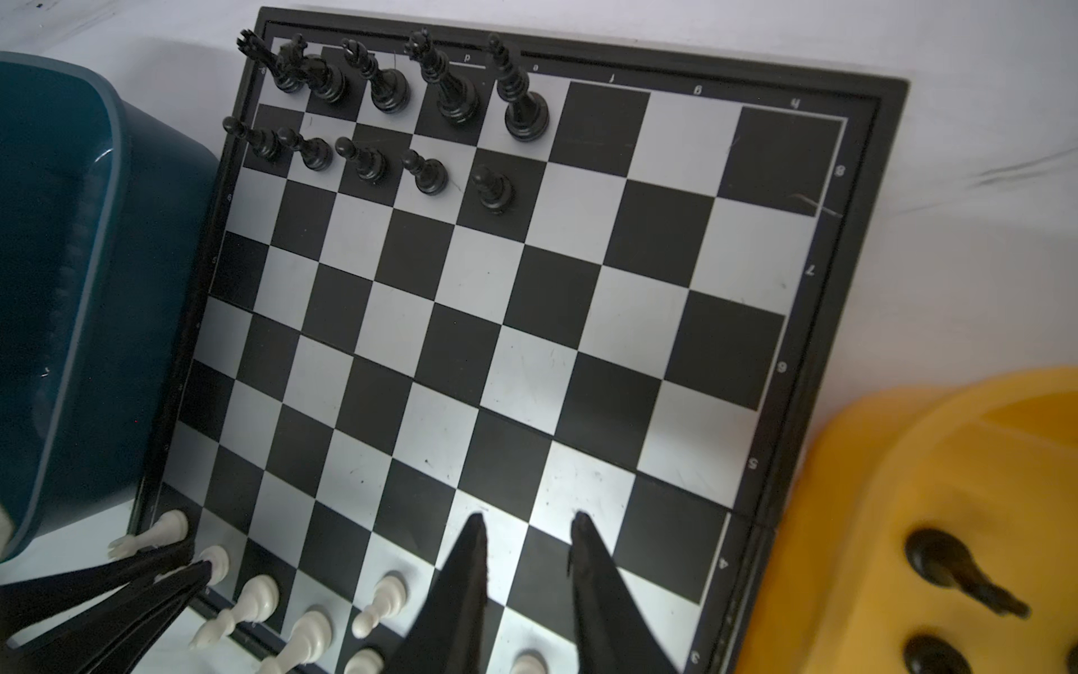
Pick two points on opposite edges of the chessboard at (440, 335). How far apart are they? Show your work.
Real size ≈ 31.5 cm
Edge pixels: (196, 276), (806, 425)
Apparent size = √((806 - 196)² + (425 - 276)²) = 628 px
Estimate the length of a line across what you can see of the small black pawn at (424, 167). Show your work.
Real size ≈ 2.1 cm
Edge pixels: (413, 150), (439, 191)
Apparent size = √((439 - 413)² + (191 - 150)²) = 49 px
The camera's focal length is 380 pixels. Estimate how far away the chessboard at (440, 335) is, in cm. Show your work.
Distance = focal length · real size / apparent size = 380 · 31.5 / 628 = 19.1 cm
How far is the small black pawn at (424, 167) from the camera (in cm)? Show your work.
Distance = focal length · real size / apparent size = 380 · 2.1 / 49 = 16.3 cm
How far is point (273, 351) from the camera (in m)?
0.205
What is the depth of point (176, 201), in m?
0.207
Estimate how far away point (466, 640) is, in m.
0.065
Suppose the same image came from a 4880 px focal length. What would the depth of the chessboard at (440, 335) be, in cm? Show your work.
Distance = focal length · real size / apparent size = 4880 · 31.5 / 628 = 244.8 cm
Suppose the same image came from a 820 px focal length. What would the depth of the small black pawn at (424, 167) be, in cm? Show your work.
Distance = focal length · real size / apparent size = 820 · 2.1 / 49 = 35.1 cm
